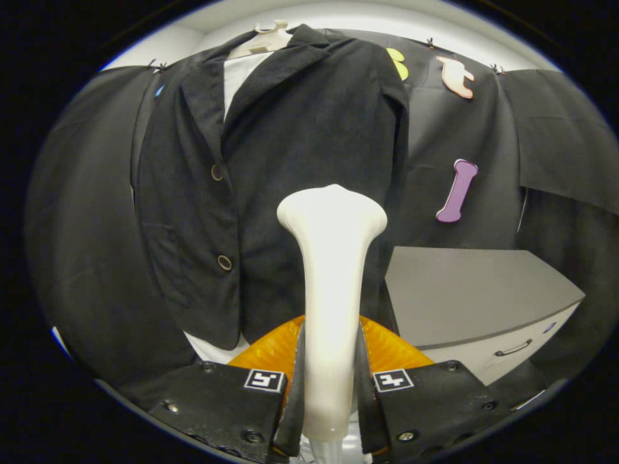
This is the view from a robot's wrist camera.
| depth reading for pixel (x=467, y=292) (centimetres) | 25.7 |
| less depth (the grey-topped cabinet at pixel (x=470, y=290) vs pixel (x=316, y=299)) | pixel (x=316, y=299) |
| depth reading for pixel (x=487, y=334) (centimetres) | 15.6 |
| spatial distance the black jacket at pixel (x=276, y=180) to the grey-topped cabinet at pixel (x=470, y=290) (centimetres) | 35.8 |
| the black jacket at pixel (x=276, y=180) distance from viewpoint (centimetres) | 23.2 |
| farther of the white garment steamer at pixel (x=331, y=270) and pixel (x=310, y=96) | pixel (x=310, y=96) |
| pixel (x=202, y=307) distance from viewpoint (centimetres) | 27.4 |
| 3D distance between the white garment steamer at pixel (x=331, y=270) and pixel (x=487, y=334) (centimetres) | 24.6 |
